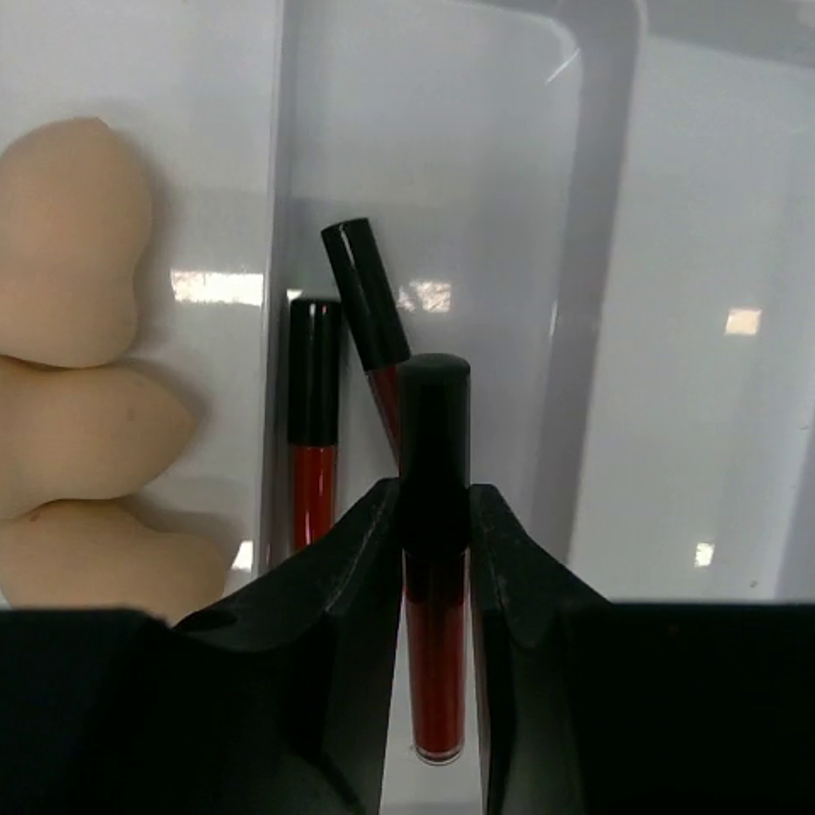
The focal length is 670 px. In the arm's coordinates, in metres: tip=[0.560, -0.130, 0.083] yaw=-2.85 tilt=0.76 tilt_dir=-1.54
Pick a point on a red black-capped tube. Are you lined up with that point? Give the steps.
Red black-capped tube: pixel (435, 421)
Spot straight below the gripper: (439, 493)
Gap right in the picture ≈ -0.005 m
Gap up in the picture ≈ 0.020 m
Picture right, in the arm's axes = (cos(yaw), sin(yaw)) = (cos(-2.85), sin(-2.85)) = (-0.958, -0.287)
Picture up, in the arm's axes = (-sin(yaw), cos(yaw)) = (0.287, -0.958)
Move = gap right × picture right + gap up × picture up = -0.005 × (-0.958, -0.287) + 0.020 × (0.287, -0.958) = (0.011, -0.018) m
Goal = tip + move = (0.560, -0.130) + (0.011, -0.018) = (0.571, -0.148) m
Distance to move = √(0.011² + (-0.018)²) = 0.021 m
Lined up (within 0.02 m)? 0.021 ≥ 0.02, so no
